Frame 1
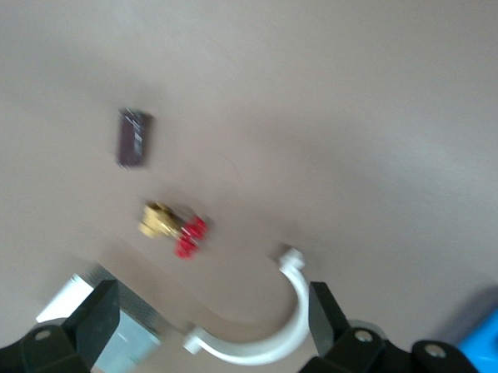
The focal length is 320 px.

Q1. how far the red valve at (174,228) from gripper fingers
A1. 0.22 m

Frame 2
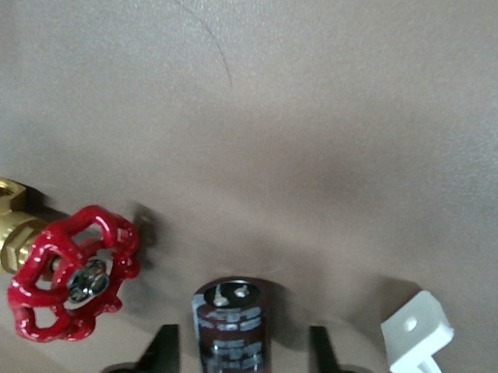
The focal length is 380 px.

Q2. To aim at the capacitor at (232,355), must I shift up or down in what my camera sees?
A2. Up

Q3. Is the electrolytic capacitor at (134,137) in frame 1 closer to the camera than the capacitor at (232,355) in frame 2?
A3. Nope

